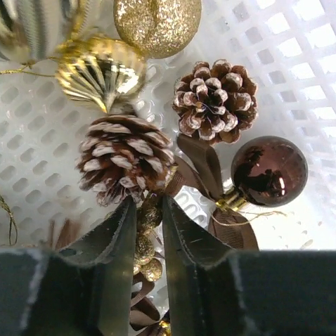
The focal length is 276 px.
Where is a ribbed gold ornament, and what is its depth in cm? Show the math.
Position in the image: (99, 73)
Opposite edges: (59, 54), (141, 88)
Apparent size = sqrt((141 - 59)^2 + (88 - 54)^2) = 89 px
True size: about 3.5 cm
Depth = focal length * true size / apparent size = 276 * 3.5 / 89 = 10.9 cm
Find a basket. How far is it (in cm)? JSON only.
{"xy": [316, 63], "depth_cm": 10.1}
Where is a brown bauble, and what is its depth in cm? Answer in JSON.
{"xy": [268, 170], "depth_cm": 12.8}
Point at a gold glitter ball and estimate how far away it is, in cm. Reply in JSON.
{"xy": [156, 24], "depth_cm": 10.5}
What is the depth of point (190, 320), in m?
0.060
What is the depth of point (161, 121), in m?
0.148
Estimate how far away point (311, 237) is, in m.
0.183
